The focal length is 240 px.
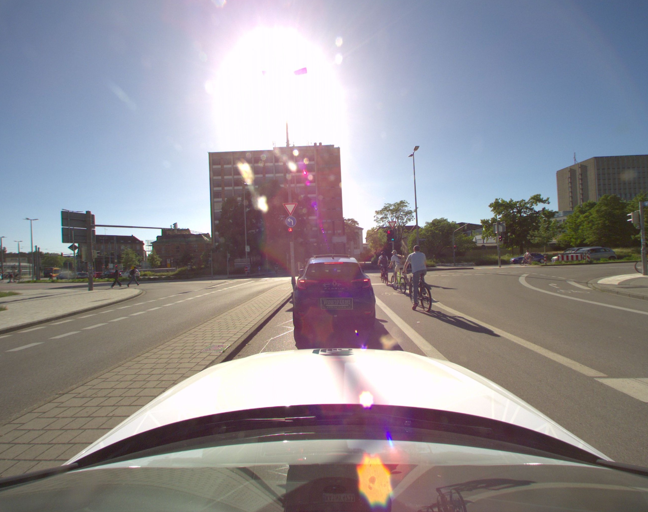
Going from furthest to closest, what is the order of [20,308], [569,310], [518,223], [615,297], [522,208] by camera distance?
[522,208], [518,223], [20,308], [615,297], [569,310]

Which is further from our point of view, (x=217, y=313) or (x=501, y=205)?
(x=501, y=205)

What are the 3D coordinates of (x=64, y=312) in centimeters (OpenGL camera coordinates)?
(-891, -194, -861)

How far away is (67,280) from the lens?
44096mm

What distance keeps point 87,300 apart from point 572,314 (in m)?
19.1

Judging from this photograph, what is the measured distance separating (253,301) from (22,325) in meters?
6.20

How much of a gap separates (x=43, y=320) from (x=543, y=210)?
59.7m

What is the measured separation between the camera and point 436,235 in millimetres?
40892

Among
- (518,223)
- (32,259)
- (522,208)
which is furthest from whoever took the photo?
(32,259)

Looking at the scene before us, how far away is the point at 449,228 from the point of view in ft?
133

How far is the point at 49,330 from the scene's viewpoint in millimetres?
6462

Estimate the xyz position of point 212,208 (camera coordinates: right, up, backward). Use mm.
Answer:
(-36243, 15211, -80123)

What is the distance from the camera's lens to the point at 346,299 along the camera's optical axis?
5.16 meters

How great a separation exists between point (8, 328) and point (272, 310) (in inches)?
274

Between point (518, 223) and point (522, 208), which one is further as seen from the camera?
point (522, 208)

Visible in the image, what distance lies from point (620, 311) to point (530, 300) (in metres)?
1.88

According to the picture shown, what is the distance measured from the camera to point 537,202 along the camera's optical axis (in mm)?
43128

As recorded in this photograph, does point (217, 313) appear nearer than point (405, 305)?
Yes

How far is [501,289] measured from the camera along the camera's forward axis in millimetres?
9951

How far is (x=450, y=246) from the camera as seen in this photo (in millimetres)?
45460

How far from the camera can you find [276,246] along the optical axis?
51841mm

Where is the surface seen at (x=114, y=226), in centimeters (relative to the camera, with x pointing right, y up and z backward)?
(-1804, 254, -2149)

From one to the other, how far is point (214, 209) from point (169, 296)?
75.6 m
